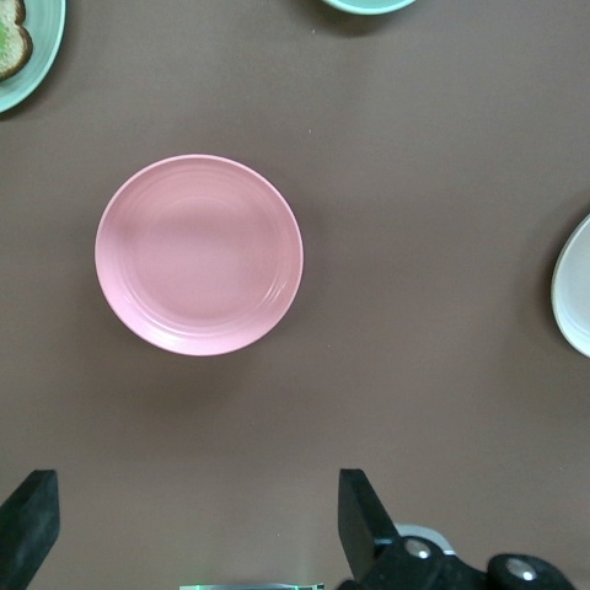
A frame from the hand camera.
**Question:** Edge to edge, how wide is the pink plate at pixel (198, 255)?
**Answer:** Approximately 20 cm.

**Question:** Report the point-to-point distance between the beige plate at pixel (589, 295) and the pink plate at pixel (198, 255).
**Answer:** Close to 40 cm.

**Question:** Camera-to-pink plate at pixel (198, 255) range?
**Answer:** Somewhere near 48 cm.

